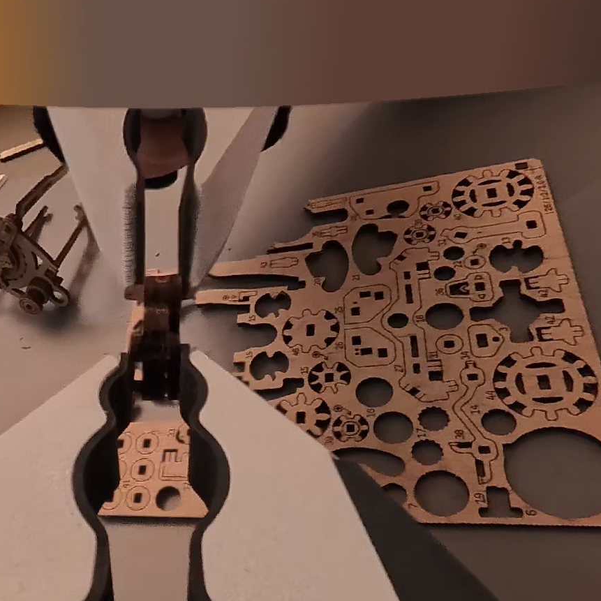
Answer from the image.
point x=525, y=152 distance from viewpoint = 30.3 centimetres
the punched-out wooden parts sheet seen at x=454, y=352 distance from viewpoint = 23.2 centimetres
depth of point x=423, y=574 = 7.6 centimetres
point x=90, y=262 depth from viewpoint = 30.9 centimetres
point x=454, y=254 z-depth = 26.7 centimetres
distance point x=440, y=313 to the punched-out wooden parts sheet seen at x=454, y=352 = 2.2 centimetres
sensor-to-point x=423, y=419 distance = 21.7 centimetres
point x=336, y=364 z distance from camera = 23.5 centimetres
